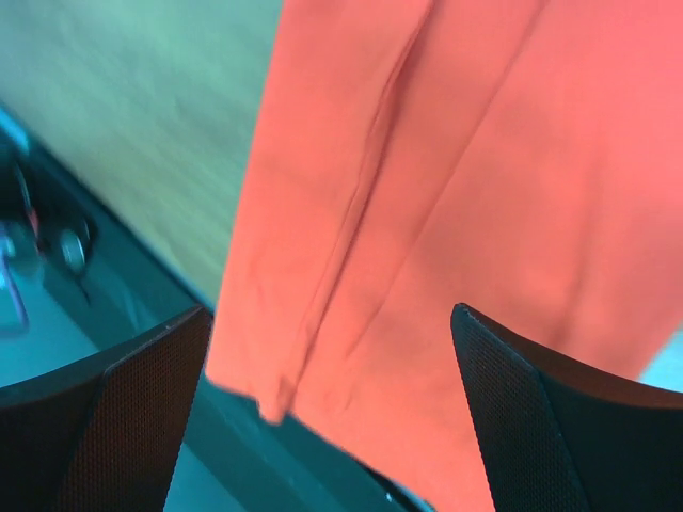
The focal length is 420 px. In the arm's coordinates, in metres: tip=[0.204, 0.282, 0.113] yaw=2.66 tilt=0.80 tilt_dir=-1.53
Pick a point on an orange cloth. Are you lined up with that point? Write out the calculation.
Orange cloth: at (477, 154)
Going straight down, the gripper lands at: (412, 262)
Offset right in the picture ≈ 0.032 m
Offset up in the picture ≈ 0.057 m
Picture right, in the arm's axes = (cos(yaw), sin(yaw)) = (cos(2.66), sin(2.66)) = (-0.886, 0.463)
Picture up, in the arm's axes = (-sin(yaw), cos(yaw)) = (-0.463, -0.886)
Move = offset right × picture right + offset up × picture up = 0.032 × (-0.886, 0.463) + 0.057 × (-0.463, -0.886) = (-0.055, -0.036) m
New position = tip + move = (0.204, 0.282) + (-0.055, -0.036) = (0.149, 0.246) m
Distance to move = √((-0.055)² + (-0.036)²) = 0.066 m
Lined up (within 0.02 m)? 0.066 ≥ 0.02, so no
